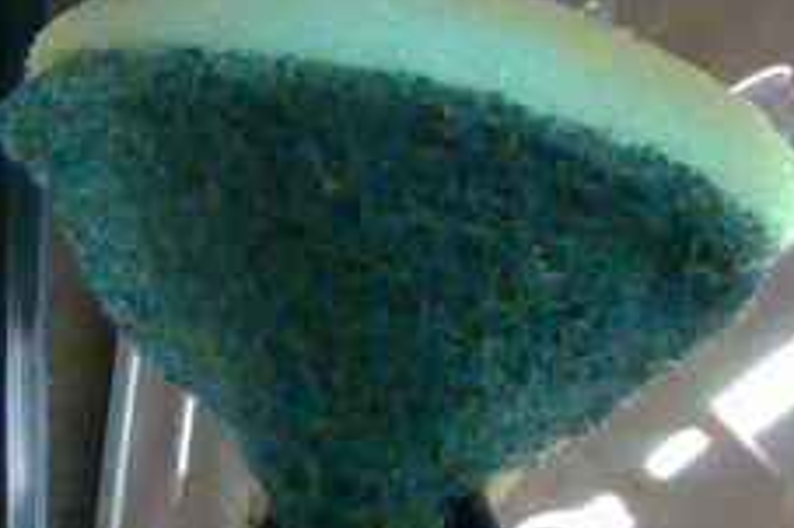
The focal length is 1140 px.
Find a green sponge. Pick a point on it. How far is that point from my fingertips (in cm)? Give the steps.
Where the fingertips would meet: pixel (382, 523), depth ≈ 9.5 cm
Green sponge: pixel (424, 208), depth ≈ 7.1 cm
Forward = object depth − fingertip depth = 7.1 − 9.5 = -2.4 cm
Right of the fingertips ≈ 0.3 cm
Down from the fingertips ≈ -2.8 cm
Straight-line distance = √(forward² + right² + down²) = √((-2.4)² + 0.3² + (-2.8)²) = 3.7 cm
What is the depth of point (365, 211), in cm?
7.1
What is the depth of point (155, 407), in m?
0.174
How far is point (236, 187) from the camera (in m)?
0.073
